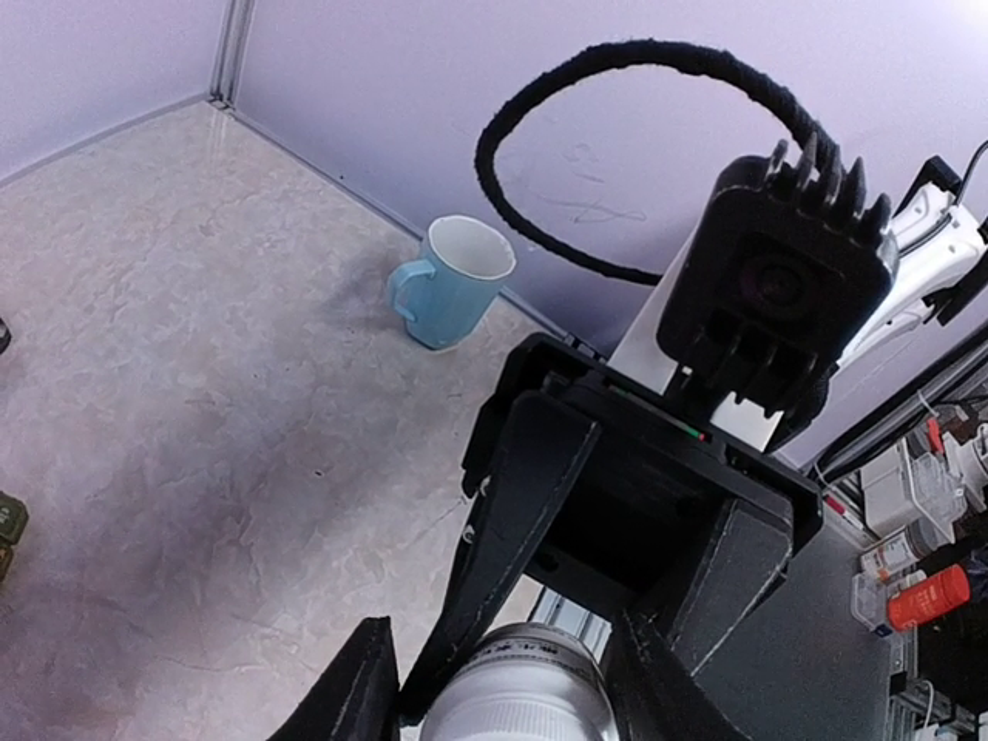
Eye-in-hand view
Input: Could you tell me how long the pale blue ceramic mug is in the real world?
Output: about 12 cm
